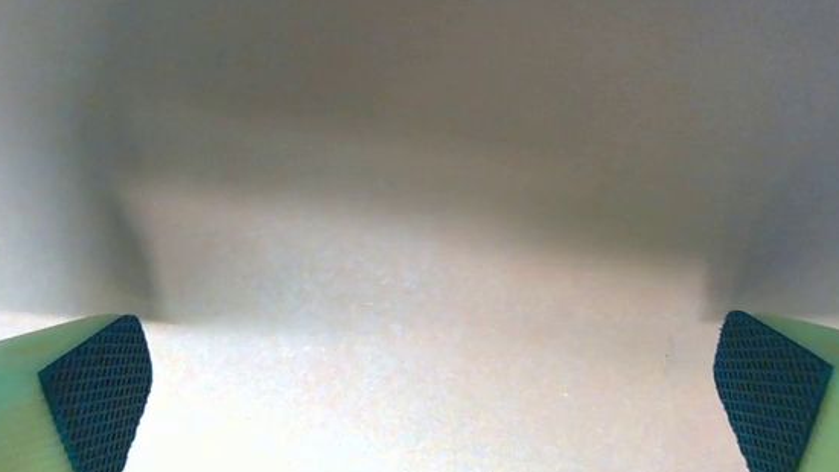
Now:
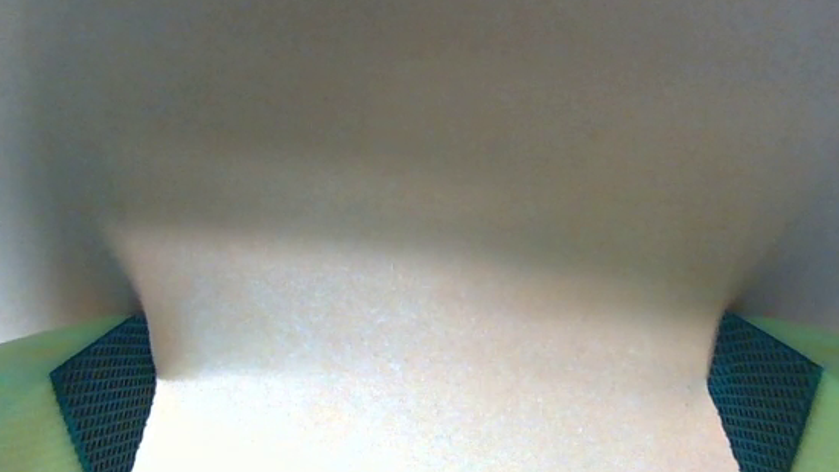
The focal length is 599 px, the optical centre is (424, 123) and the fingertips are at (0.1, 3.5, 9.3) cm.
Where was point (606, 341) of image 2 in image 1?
[594, 307]
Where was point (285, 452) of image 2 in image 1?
[288, 408]
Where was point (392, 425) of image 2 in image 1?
[389, 385]
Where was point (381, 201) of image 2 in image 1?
[394, 165]
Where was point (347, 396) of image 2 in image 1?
[349, 354]
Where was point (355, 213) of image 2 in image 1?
[367, 178]
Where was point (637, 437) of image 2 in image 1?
[616, 403]
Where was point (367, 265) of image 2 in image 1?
[376, 227]
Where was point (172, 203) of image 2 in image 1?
[198, 166]
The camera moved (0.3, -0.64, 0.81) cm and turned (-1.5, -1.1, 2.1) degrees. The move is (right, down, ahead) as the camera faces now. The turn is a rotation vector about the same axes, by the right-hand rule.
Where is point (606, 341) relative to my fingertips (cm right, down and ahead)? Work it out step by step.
Same point in image 1: (594, 307)
Lens distortion: small
Without the rotation = (594, 307) rotated by (1.5, 1.1, -2.1) degrees = (612, 284)
Shift in y = 284 - 341 = -57 px
Pixels from centre = 284 - 123 = 161 px
Depth = (focal length · move down - pixels from centre · move ahead) / shift = (599 · (-0.64) - 161 · 0.81) / (-57) = (-383.36 - 130.41) / (-57) = -513.77 / (-57) = 9.0 cm
Right of the camera = (x - centre x) · depth / focal length = (606 - 424) · 9.0 / 599 = 2.7 cm
Down from the camera = (y - centre y) · depth / focal length = (341 - 123) · 9.0 / 599 = 3.3 cm
From the fingertips = (right, down, depth) - fingertips = (2.7, 3.3, 9.0) - (0.1, 3.5, 9.3) = (2.6, -0.2, -0.3) cm
Between the fingers? maybe
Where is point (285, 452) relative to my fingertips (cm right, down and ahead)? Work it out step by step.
Same point in image 1: (288, 408)
Lens distortion: small
Without the rotation = (288, 408) rotated by (1.5, 1.1, -2.1) degrees = (312, 392)
Shift in y = 392 - 452 = -60 px
Pixels from centre = 392 - 123 = 269 px
Depth = (focal length · move down - pixels from centre · move ahead) / shift = (599 · (-0.64) - 269 · 0.81) / (-60) = (-383.36 - 217.89) / (-60) = -601.25 / (-60) = 10.0 cm
Right of the camera = (x - centre x) · depth / focal length = (285 - 424) · 10.0 / 599 = -2.3 cm
Down from the camera = (y - centre y) · depth / focal length = (452 - 123) · 10.0 / 599 = 5.5 cm
From the fingertips = (right, down, depth) - fingertips = (-2.3, 5.5, 10.0) - (0.1, 3.5, 9.3) = (-2.4, 2.0, 0.7) cm
Between the fingers? no
